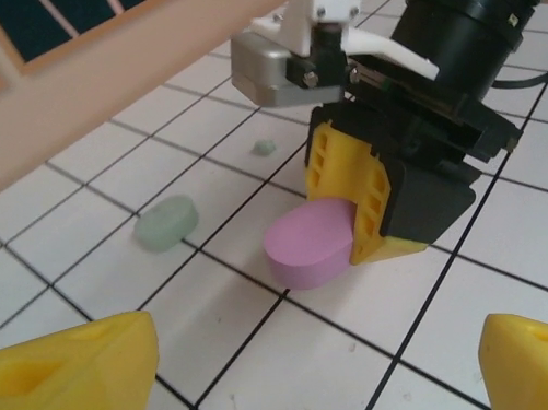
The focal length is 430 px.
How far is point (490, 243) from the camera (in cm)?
34.7
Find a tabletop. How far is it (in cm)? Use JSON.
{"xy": [533, 241], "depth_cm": 34.2}
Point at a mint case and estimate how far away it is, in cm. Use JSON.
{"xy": [166, 222], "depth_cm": 39.5}
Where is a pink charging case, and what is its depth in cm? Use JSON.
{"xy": [309, 246], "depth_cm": 22.0}
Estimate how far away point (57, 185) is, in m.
0.510
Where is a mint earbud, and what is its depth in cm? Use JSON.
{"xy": [261, 147], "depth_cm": 47.8}
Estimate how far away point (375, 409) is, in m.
0.271
